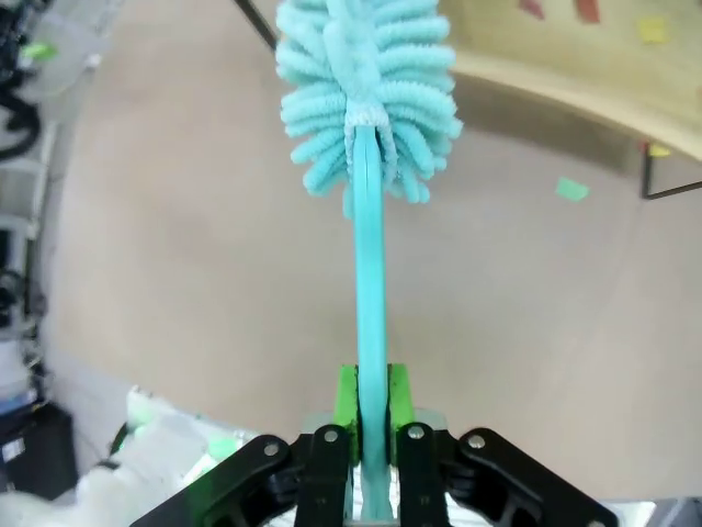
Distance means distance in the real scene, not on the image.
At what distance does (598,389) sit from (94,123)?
31.04 inches

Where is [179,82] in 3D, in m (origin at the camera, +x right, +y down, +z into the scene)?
(-0.222, -0.265, 0.479)

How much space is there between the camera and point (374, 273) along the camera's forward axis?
0.12 meters

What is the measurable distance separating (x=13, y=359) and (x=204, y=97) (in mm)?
2044

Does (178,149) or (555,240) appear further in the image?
(178,149)

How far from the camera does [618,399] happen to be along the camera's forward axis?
1.187ft

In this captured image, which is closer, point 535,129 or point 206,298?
point 535,129

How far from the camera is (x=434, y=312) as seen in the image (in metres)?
0.41

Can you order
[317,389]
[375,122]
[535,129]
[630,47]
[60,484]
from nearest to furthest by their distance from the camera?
[375,122] < [630,47] < [535,129] < [317,389] < [60,484]

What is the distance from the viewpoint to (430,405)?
1.379 feet

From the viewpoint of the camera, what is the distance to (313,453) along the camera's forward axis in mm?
96

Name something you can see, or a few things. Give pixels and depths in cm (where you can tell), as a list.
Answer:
- shelf (570, 67)
- table (196, 220): 48.2 cm
- fluffy duster (369, 88): 12.1 cm

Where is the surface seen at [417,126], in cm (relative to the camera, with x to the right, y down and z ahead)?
(2.7, -5.1, 13.1)

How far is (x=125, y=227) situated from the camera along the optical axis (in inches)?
20.30

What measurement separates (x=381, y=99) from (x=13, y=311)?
7.632 feet

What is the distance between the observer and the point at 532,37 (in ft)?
0.79

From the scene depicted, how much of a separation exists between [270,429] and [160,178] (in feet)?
1.18

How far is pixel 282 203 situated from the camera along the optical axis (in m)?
0.45
